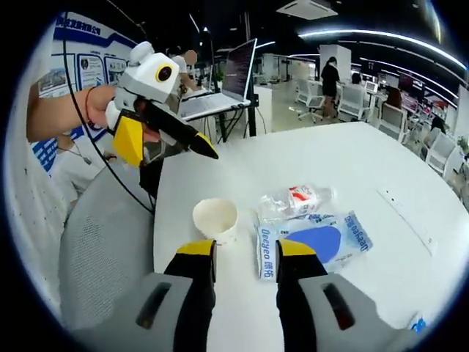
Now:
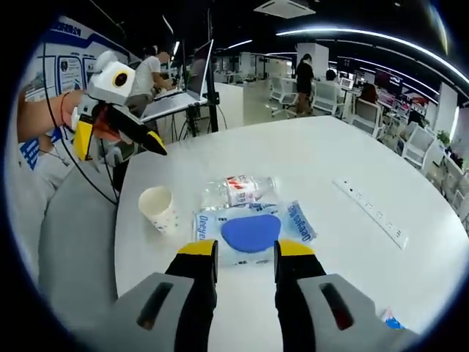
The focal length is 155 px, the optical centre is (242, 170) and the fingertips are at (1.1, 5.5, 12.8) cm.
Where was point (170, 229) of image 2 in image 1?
[229, 246]
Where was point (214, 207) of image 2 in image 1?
[275, 219]
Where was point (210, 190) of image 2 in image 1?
[270, 201]
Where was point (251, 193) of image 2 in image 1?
[314, 205]
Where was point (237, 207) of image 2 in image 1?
[297, 218]
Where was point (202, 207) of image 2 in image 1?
[262, 219]
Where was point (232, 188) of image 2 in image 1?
[296, 200]
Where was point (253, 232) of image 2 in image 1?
[316, 244]
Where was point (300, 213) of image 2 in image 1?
[357, 224]
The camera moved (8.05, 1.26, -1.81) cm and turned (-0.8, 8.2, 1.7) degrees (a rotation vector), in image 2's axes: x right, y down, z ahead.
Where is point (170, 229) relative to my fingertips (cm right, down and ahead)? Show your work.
Same point in image 1: (229, 246)
Lens distortion: too large to triangulate
Estimated depth ≈ 25.2 cm
Right of the camera ≈ -13.6 cm
Down from the camera ≈ 11.1 cm
From the fingertips = (right, down, depth) − fingertips = (-13.6, 11.1, 25.2) − (1.1, 5.5, 12.8) = (-14.7, 5.6, 12.4) cm
Would closing now pinch that exact spot? no
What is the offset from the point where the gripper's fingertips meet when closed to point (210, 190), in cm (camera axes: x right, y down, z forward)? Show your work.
Same point in image 1: (270, 201)
Lens distortion: small
Without the rotation = (270, 201) rotated by (0.8, -8.2, -1.7) degrees = (248, 198)
Parallax in x = 248 − 210 = 38 px
Pixels from centre = 248 − 242 = 6 px
Depth = (focal length × move right − pixels from centre × move ahead) / parallax = (155 × 8.05 − 6 × (-1.81)) / 38 = (1247.75 − (-10.86)) / 38 = 1258.61 / 38 = 33.1 cm
Right of the camera = (x − centre x) × depth / focal length = (210 − 242) × 33.1 / 155 = -6.8 cm
Down from the camera = (y − centre y) × depth / focal length = (190 − 170) × 33.1 / 155 = 4.3 cm
From the fingertips = (right, down, depth) − fingertips = (-6.8, 4.3, 33.1) − (1.1, 5.5, 12.8) = (-7.9, -1.2, 20.3) cm
Would closing now pinch that exact spot? no
